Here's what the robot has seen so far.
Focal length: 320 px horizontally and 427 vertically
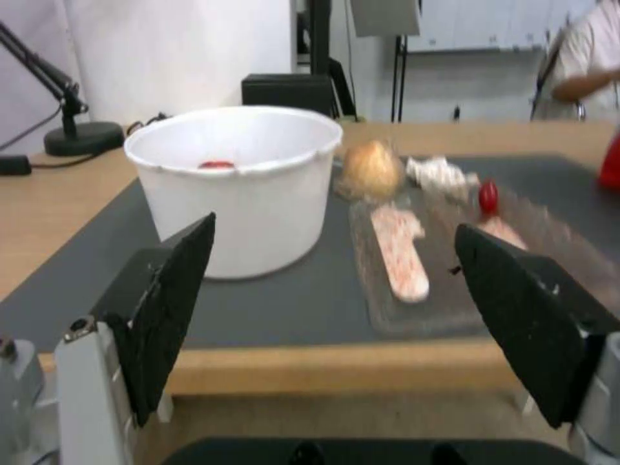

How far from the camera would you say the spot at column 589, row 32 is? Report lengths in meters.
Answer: about 1.70 metres
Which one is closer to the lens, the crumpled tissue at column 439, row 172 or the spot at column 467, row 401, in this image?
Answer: the crumpled tissue at column 439, row 172
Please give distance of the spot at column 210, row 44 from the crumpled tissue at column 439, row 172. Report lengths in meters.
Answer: about 0.62 metres
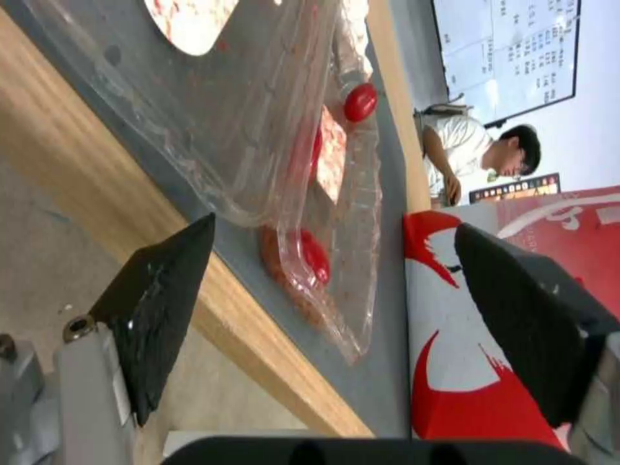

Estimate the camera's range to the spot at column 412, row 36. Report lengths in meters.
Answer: about 2.89 metres
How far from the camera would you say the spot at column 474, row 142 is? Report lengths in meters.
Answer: about 2.04 metres
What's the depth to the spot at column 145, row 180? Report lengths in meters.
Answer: about 0.11 metres
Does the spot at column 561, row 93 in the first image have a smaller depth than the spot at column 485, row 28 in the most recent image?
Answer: yes
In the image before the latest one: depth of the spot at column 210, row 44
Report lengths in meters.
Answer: about 0.79 metres
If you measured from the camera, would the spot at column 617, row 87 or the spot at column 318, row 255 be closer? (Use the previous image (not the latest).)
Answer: the spot at column 318, row 255
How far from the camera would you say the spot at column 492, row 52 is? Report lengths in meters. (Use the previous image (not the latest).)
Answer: about 2.79 metres
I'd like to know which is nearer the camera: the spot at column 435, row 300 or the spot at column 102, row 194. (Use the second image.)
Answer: the spot at column 102, row 194
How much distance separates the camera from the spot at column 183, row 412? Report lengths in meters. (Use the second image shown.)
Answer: about 0.92 metres
